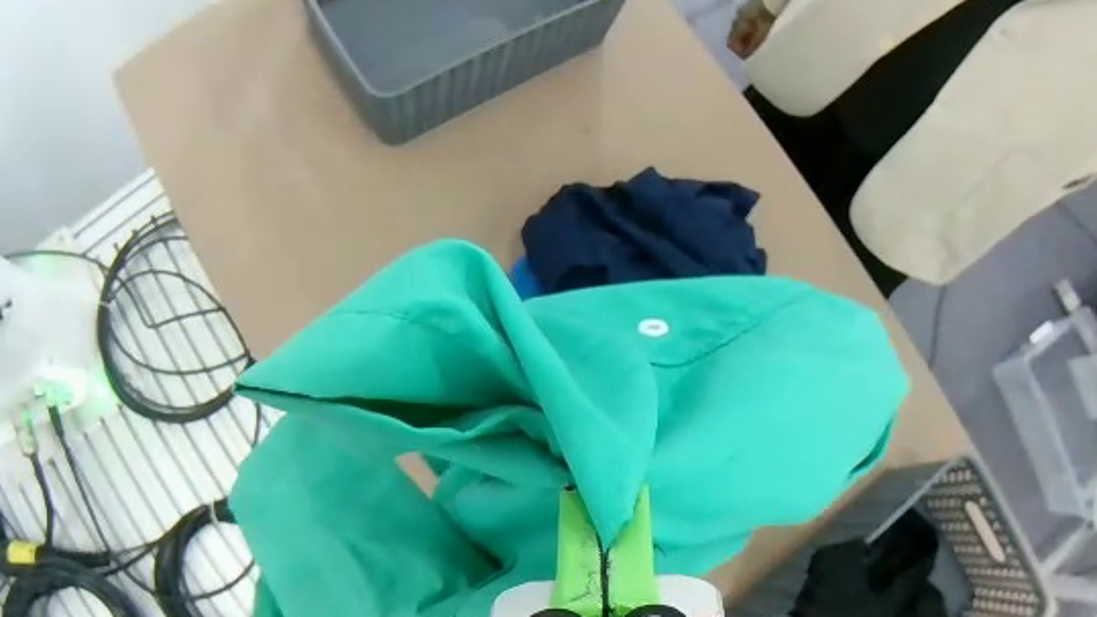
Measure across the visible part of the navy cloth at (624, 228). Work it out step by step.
Real size ~ 20.4 cm
Endpoints: (524, 238), (745, 218)
Size in the image = sqrt((745 - 524)**2 + (238 - 218)**2) = 222 px
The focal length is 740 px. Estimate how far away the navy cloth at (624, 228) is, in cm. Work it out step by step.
Distance = focal length * real size / size in the image = 740 * 20.4 / 222 = 68.0 cm
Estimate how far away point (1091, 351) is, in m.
1.88
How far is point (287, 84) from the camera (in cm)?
68.2
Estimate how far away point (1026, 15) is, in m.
0.56
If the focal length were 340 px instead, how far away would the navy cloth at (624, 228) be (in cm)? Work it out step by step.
Distance = focal length * real size / size in the image = 340 * 20.4 / 222 = 31.2 cm
